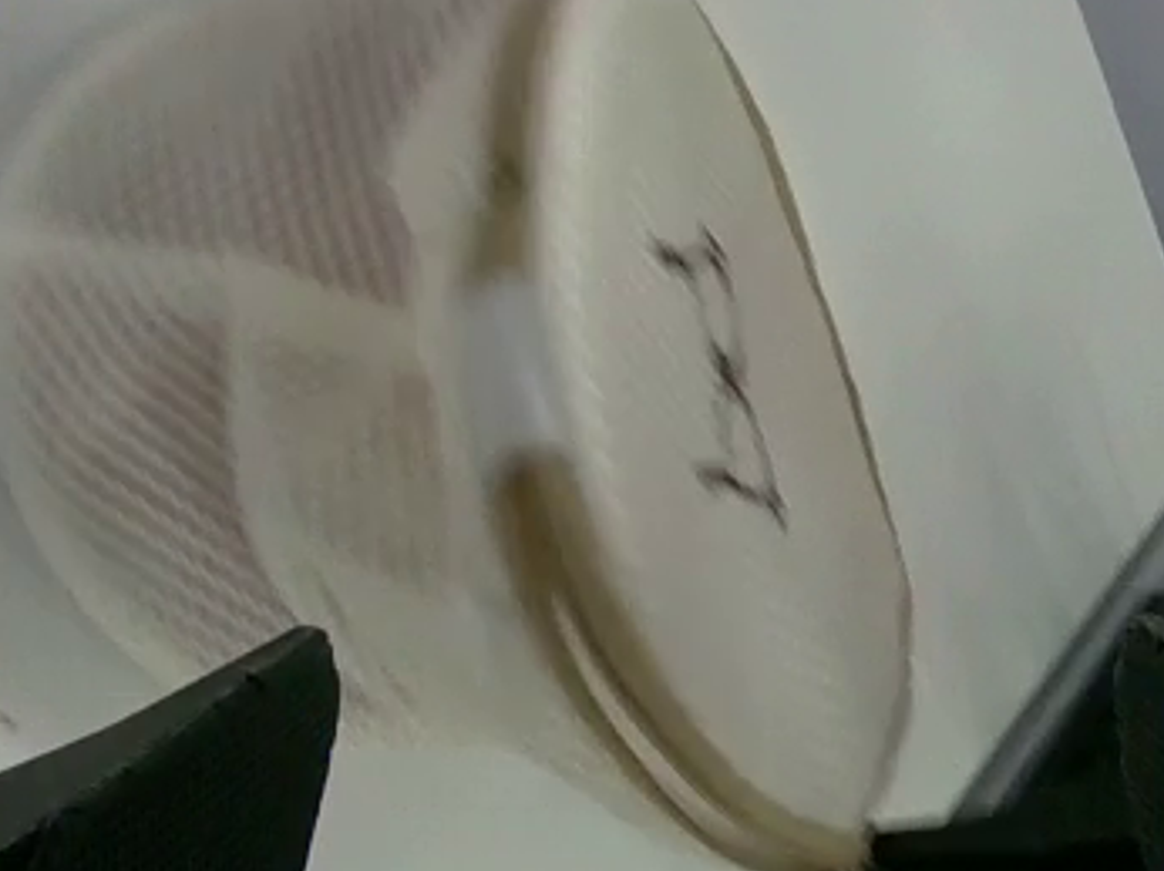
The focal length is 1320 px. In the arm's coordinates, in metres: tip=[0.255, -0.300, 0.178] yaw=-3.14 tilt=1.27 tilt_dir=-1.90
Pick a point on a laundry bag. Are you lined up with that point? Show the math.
Laundry bag: pixel (442, 378)
Going straight down, the gripper lands at: (114, 725)
Error right in the image ≈ -0.008 m (as if seen from straight overhead; perspective puts the point's pixel right of the landing spot)
Error up in the image ≈ 0.041 m
Image right, in the arm's axes = (cos(yaw), sin(yaw)) = (cos(-3.14), sin(-3.14)) = (-1.000, -0.002)
Image up, in the arm's axes = (-sin(yaw), cos(yaw)) = (0.002, -1.000)
Move = error right × image right + error up × image up = -0.008 × (-1.000, -0.002) + 0.041 × (0.002, -1.000) = (0.008, -0.041) m
Target = tip + move = (0.255, -0.300) + (0.008, -0.041) = (0.263, -0.341) m
Distance to move = √(0.008² + (-0.041)²) = 0.042 m
Lined up (within 0.02 m)? 0.042 ≥ 0.02, so no
